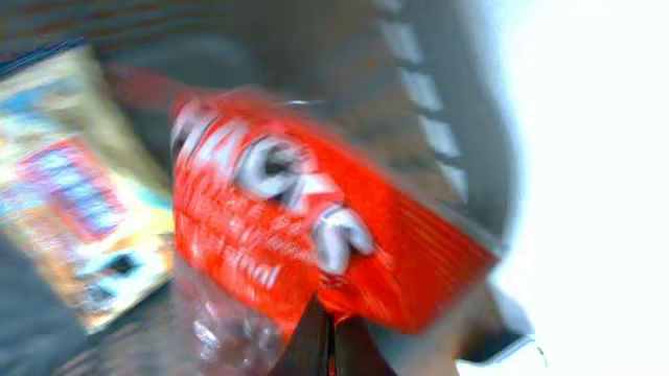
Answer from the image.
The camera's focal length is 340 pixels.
(1) Ranking the point at (x=60, y=276) and the point at (x=428, y=126) by distance from the camera, which comes out farther?
(A) the point at (x=428, y=126)
(B) the point at (x=60, y=276)
Solution: (A) the point at (x=428, y=126)
(2) which is nearer, the point at (x=596, y=155) or the point at (x=69, y=111)
(A) the point at (x=69, y=111)
(B) the point at (x=596, y=155)
Solution: (A) the point at (x=69, y=111)
(3) Taking depth into account, what's the distance between the point at (x=19, y=359) and the point at (x=596, y=155)?
(A) 2473 mm
(B) 307 mm
(C) 615 mm
(D) 1233 mm
Solution: (C) 615 mm
(4) Range to the point at (x=497, y=64)?
(A) 444 mm
(B) 212 mm
(C) 101 mm
(D) 48 mm
Solution: (A) 444 mm
(5) What's the camera depth reading for the point at (x=19, y=359)?
(A) 281 mm
(B) 129 mm
(C) 59 mm
Solution: (A) 281 mm
